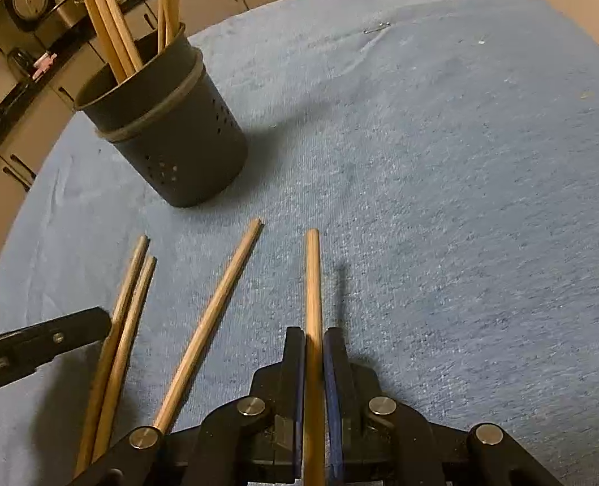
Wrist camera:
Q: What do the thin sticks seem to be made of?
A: wood or bamboo
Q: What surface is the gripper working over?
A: a blue cloth-covered table
Q: Tell which is farther away: the spot at pixel x=413, y=120 or the spot at pixel x=276, y=468.
A: spot at pixel x=413, y=120
Q: Depth estimate for the spot at pixel x=554, y=261, please. [cm] Digits only.
A: 12.1
Q: Nearer to camera: the single chopstick @ x=218, y=302, or the spot at pixel x=543, y=217?
A: spot at pixel x=543, y=217
Q: How far into the scene is the dark perforated holder @ x=184, y=151, counting from the camera in cm? Digits only.
A: 17.9
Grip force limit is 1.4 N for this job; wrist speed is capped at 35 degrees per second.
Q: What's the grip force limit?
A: 1.4 N
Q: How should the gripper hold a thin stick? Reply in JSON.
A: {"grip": "gentle but firm", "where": "near the middle", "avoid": "squeezing hard enough to snap it"}
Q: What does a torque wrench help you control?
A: how tightly a fastener is turned
